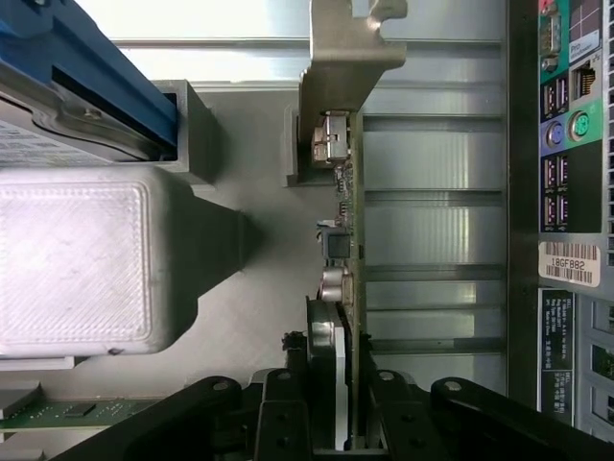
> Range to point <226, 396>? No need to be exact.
10 centimeters
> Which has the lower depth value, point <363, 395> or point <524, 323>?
point <363, 395>
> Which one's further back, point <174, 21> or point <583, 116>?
point <174, 21>
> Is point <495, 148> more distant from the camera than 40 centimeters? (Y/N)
N
